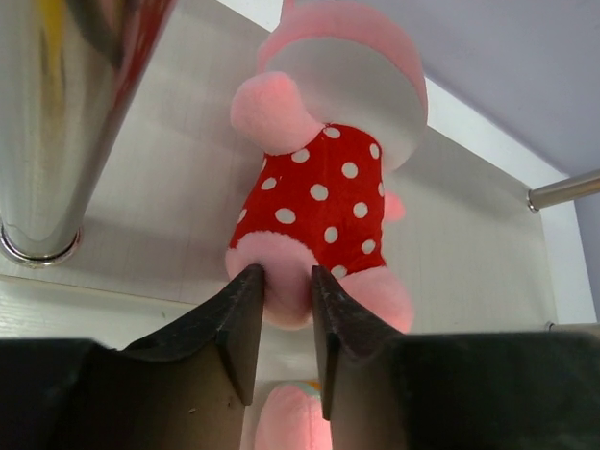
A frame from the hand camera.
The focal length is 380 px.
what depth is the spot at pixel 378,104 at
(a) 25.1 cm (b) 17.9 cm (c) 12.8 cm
(b) 17.9 cm

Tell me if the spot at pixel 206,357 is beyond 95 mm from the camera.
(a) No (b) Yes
(a) No

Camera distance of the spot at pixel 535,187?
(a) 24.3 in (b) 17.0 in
(a) 24.3 in

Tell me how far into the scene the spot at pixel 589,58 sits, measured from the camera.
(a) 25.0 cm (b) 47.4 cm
(b) 47.4 cm

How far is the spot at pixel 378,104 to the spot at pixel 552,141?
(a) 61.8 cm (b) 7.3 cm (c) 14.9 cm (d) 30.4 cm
(a) 61.8 cm

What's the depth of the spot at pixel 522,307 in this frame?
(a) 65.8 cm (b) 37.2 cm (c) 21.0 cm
(b) 37.2 cm

